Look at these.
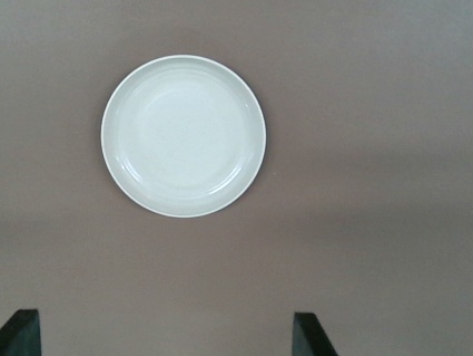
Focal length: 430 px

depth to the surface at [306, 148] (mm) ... 556
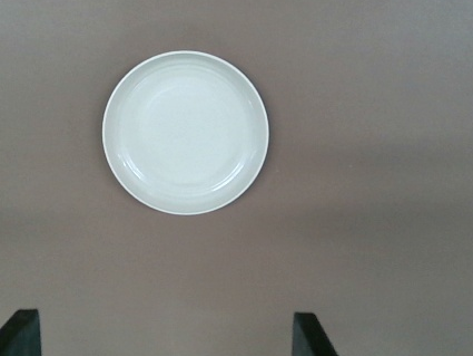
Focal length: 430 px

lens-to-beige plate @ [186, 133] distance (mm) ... 531
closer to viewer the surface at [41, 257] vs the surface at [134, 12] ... surface at [134, 12]
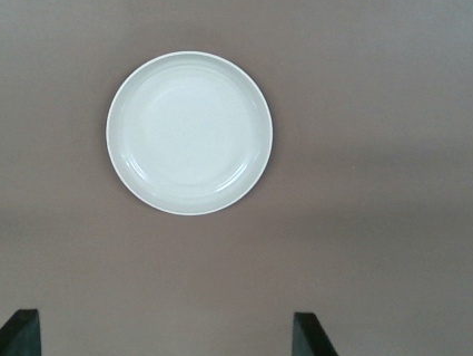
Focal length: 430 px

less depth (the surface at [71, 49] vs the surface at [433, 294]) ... surface at [71, 49]
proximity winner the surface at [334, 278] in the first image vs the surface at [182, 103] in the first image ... surface at [182, 103] in the first image
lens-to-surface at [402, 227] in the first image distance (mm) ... 596
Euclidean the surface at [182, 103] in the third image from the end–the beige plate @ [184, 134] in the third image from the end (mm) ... 39
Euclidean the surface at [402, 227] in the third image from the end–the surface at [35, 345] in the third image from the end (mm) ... 538
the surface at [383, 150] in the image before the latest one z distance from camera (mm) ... 560
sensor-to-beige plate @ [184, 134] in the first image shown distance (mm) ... 536
